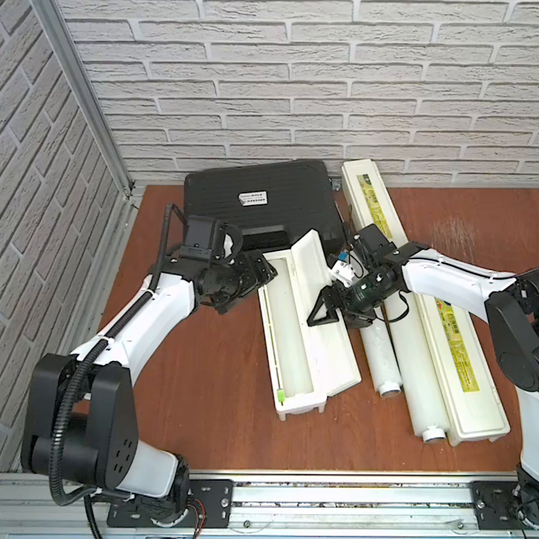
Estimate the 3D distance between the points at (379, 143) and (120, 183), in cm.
71.1
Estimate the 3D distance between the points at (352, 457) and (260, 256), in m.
0.398
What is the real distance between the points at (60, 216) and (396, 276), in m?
0.725
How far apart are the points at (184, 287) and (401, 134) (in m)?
0.758
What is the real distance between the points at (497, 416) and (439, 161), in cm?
67.3
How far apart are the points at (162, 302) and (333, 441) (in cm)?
45.1
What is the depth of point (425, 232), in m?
1.141
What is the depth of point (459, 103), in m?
1.087
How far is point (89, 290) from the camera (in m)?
1.079
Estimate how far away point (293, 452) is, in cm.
81.2
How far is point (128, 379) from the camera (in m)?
0.444
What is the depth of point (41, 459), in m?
0.440
